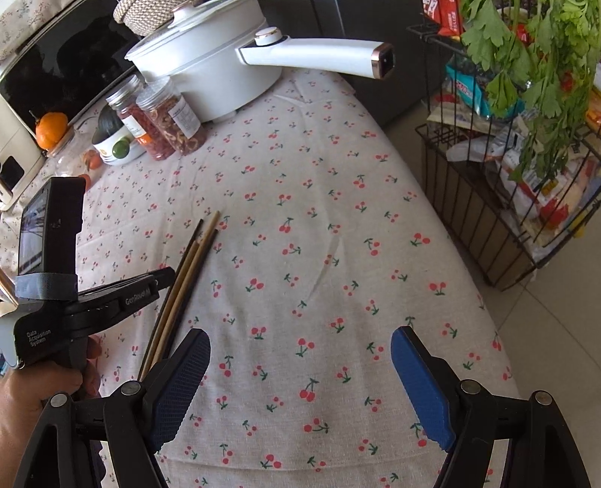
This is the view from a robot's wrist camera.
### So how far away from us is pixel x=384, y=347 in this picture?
193 millimeters.

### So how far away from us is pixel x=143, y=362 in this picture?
239 millimeters.

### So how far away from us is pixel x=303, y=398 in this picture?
191 millimeters.

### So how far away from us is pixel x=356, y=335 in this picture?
205 millimeters.

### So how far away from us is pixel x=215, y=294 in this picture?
260 millimeters.

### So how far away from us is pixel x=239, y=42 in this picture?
304 millimeters.

